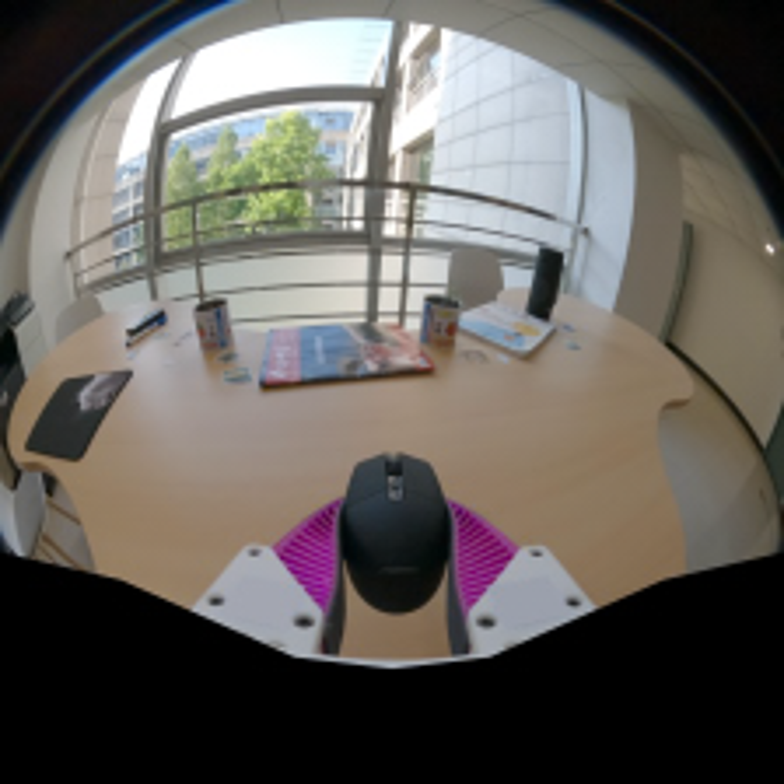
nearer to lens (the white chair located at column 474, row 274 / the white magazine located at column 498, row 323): The white magazine.
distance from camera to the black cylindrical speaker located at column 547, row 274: 73 centimeters.
